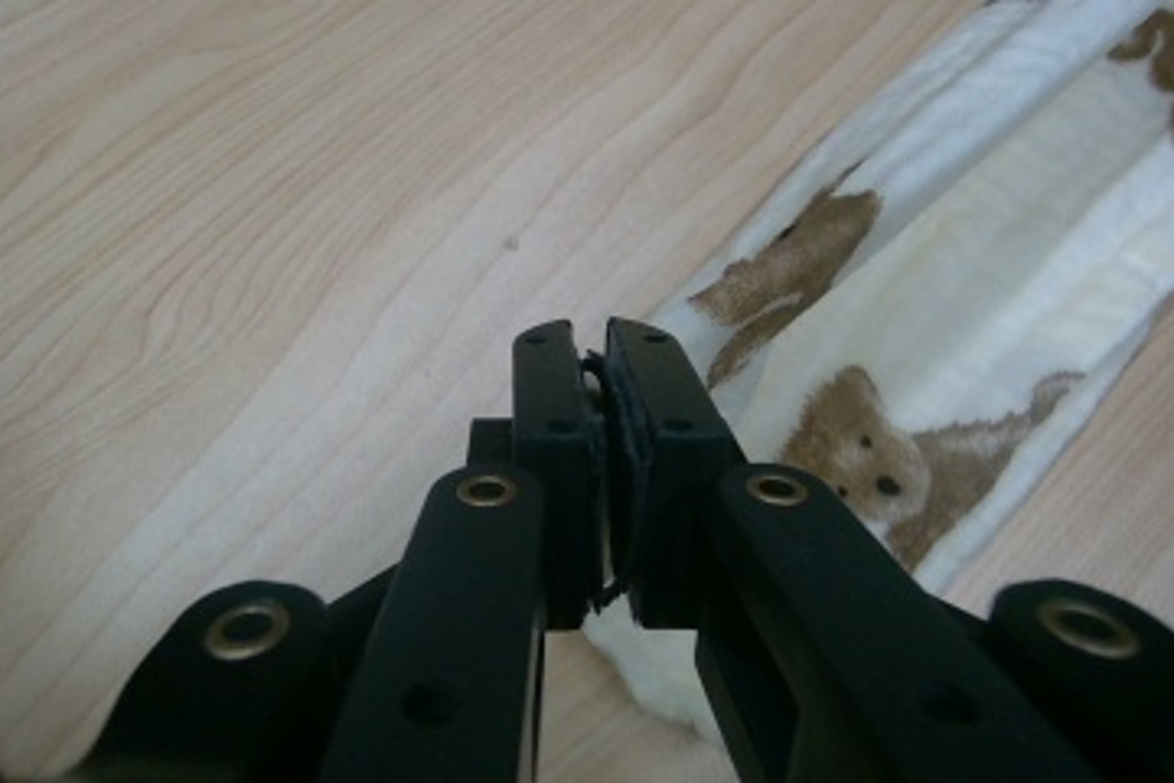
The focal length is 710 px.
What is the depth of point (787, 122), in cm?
19.5
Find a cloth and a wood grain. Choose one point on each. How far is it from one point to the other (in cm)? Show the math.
Cloth: at (911, 321), depth ≈ 17.0 cm
Wood grain: at (223, 216), depth ≈ 19.1 cm
Gap in the image plane ≈ 17.8 cm
Depth gap = 19.1 - 17.0 = 2.1 cm
Total distance = √(gap in the image plane² + depth gap²) = √(17.8² + 2.1²) = 17.9 cm
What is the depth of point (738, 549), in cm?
6.9
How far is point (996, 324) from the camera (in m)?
0.17
